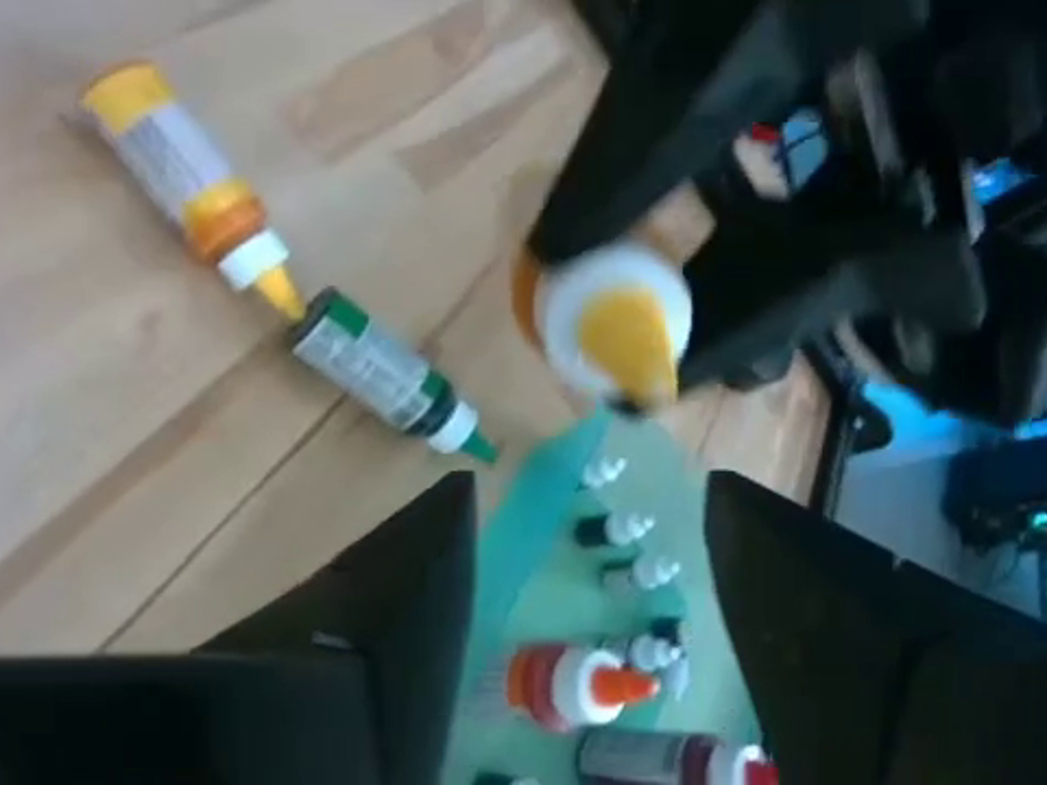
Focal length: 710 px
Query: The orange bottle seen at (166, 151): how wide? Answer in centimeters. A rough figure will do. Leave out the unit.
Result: 3
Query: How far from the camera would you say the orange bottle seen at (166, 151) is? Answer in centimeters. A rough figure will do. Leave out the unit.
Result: 28
